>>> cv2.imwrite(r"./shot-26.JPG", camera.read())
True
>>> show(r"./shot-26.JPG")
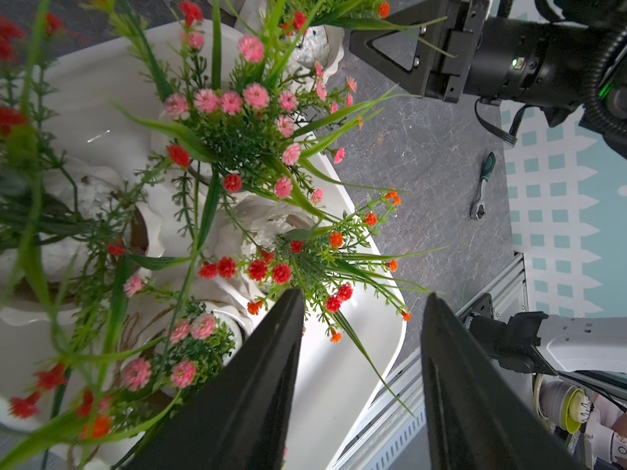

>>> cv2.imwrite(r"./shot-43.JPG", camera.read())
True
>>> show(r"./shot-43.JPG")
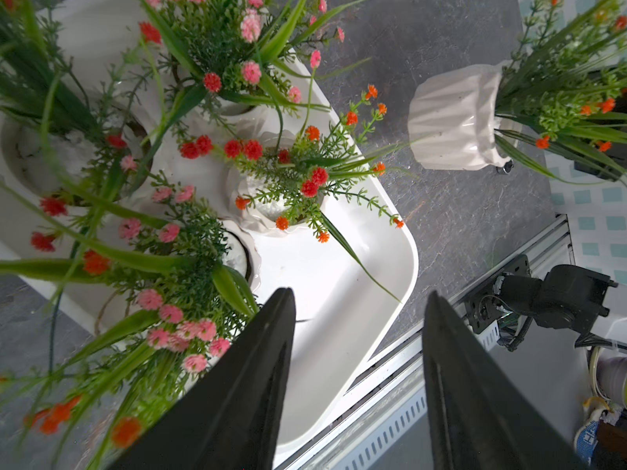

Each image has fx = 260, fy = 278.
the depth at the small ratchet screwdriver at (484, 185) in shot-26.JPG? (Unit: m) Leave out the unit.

0.613

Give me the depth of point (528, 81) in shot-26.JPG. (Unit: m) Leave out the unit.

0.203

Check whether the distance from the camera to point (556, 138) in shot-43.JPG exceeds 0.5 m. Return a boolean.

false

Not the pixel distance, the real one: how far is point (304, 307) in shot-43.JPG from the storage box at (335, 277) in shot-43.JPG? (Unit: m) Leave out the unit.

0.055

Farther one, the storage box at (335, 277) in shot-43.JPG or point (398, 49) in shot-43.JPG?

point (398, 49) in shot-43.JPG

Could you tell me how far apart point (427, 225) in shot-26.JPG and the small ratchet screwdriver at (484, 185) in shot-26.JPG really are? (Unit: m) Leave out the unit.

0.272

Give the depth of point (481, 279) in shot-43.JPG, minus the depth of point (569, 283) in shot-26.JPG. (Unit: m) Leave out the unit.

-0.129

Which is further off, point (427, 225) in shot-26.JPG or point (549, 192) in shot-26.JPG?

point (549, 192) in shot-26.JPG

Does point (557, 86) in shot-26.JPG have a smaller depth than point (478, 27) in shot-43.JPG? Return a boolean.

true

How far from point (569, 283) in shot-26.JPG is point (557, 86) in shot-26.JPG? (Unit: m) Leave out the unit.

0.633

